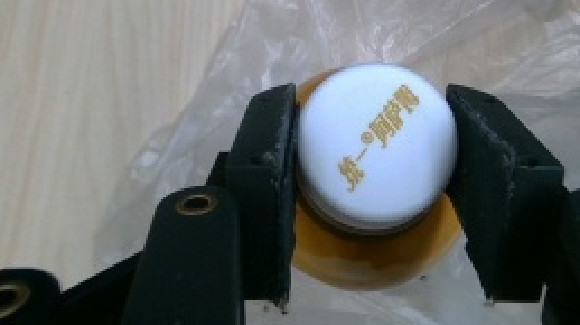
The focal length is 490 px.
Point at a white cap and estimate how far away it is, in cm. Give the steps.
Pixel: (377, 140)
Opposite edges: (377, 66), (377, 231)
Span in pixels = 231 − 66 = 165 px
True span ≈ 3.2 cm
Distance from the camera = focal length × true span ÷ span in pixels = 490 × 3.2 ÷ 165 = 9.5 cm
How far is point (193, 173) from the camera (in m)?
0.229
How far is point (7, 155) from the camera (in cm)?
28.9
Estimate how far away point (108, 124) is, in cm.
29.2
